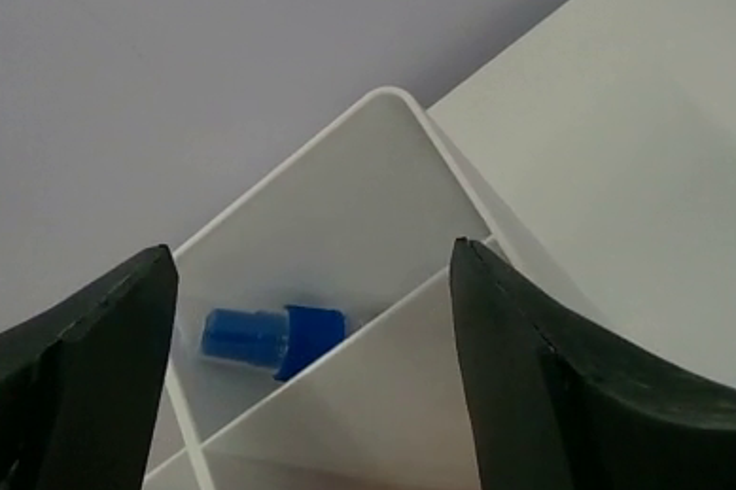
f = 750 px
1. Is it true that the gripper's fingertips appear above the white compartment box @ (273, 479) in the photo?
yes
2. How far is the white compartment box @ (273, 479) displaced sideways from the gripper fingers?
left: 0.5 inches
